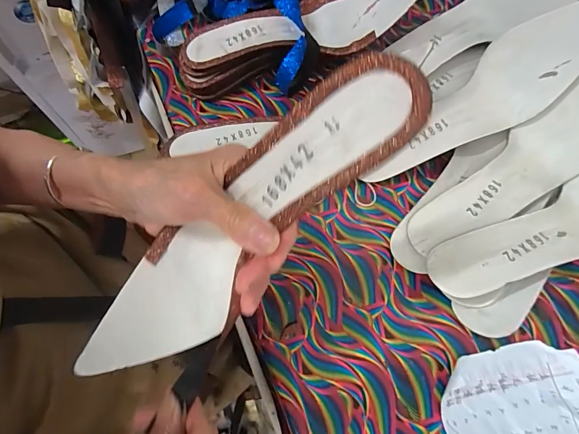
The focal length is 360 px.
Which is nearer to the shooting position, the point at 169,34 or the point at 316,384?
the point at 316,384

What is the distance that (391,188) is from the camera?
1.276 ft

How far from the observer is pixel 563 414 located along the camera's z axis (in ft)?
1.04

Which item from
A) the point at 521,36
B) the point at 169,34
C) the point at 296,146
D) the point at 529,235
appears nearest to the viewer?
the point at 296,146

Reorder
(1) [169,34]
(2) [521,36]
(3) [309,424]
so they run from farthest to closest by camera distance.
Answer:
(1) [169,34], (2) [521,36], (3) [309,424]

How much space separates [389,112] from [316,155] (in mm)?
42

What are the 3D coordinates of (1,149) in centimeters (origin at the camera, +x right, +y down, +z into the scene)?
(-26.6, -6.2, 30.3)

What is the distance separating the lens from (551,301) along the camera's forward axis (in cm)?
35.2

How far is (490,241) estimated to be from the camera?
1.105 feet

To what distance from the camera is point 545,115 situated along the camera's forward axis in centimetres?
38.1

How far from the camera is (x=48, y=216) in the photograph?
43.3 cm

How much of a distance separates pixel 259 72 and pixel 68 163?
24.0 centimetres

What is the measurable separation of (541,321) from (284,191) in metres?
0.28

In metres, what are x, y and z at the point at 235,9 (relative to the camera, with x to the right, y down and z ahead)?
(-0.065, -0.244, 0.415)

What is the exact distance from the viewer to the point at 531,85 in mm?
371

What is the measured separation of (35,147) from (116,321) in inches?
7.58

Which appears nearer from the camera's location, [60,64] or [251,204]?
[251,204]

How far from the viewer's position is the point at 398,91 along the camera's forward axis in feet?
0.61

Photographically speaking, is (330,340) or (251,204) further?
(330,340)

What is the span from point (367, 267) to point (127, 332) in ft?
0.74

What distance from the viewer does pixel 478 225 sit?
0.35 meters

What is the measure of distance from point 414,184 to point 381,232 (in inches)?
2.61

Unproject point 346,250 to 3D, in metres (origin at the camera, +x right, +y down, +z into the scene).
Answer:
(0.054, 0.033, 0.363)
